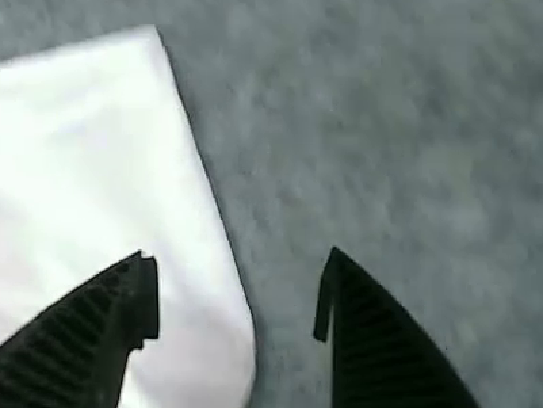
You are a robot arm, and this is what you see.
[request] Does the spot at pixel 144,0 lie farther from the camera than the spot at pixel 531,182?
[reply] Nope
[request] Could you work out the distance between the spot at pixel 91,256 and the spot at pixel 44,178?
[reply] 0.031 m
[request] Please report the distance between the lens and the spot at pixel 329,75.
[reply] 0.185 m
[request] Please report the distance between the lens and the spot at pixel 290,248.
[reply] 0.206 m
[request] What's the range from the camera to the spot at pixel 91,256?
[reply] 0.202 m
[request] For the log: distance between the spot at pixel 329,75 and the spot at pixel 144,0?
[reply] 0.059 m
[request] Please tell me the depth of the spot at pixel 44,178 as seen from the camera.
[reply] 0.191 m
